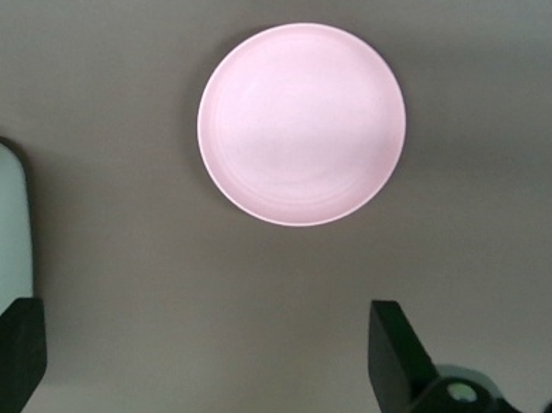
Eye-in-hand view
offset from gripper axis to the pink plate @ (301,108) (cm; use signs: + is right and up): (6.9, 4.5)
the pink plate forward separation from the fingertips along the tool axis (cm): 38.9
